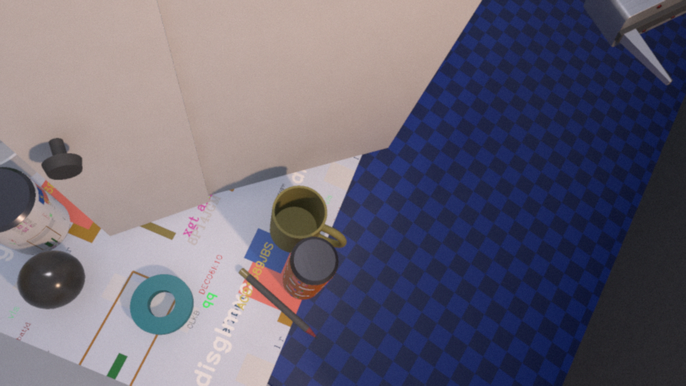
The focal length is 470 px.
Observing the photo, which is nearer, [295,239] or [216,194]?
[295,239]

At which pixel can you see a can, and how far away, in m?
(309,267), 0.495 m

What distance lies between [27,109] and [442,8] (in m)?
0.336

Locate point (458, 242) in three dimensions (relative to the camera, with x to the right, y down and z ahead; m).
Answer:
(0.169, 0.072, 0.683)

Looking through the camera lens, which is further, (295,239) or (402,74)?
(295,239)

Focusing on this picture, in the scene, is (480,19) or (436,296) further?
(480,19)

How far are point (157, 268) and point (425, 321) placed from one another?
360 millimetres

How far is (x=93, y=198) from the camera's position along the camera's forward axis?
18.89 inches

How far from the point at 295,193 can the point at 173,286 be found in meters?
0.188

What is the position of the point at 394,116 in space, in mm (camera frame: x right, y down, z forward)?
(67, -99, 608)

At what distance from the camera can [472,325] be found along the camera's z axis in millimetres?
644

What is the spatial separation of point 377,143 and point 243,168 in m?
0.203

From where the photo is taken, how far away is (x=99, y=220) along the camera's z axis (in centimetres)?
53.7

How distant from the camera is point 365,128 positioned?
61.0cm

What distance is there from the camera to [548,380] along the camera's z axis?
63.8cm

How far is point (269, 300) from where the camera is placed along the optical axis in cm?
60.2

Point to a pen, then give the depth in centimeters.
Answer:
(276, 302), 59.8 centimeters

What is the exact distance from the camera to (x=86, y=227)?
59.5 centimetres

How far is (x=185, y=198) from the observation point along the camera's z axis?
586mm
